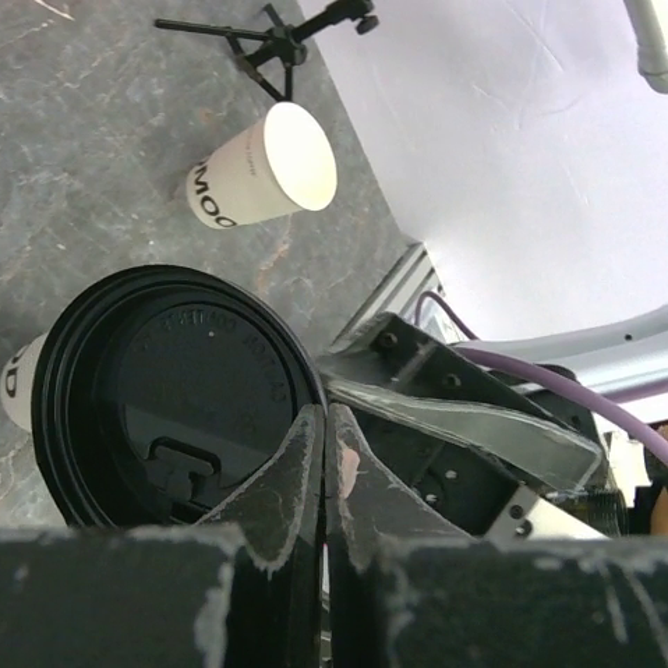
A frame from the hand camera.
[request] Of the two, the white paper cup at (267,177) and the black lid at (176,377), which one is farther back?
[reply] white paper cup
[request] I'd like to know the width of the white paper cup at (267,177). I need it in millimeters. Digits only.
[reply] 76
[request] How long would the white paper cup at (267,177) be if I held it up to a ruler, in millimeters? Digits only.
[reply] 127
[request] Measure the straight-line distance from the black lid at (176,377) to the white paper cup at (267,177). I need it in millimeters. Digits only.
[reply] 319
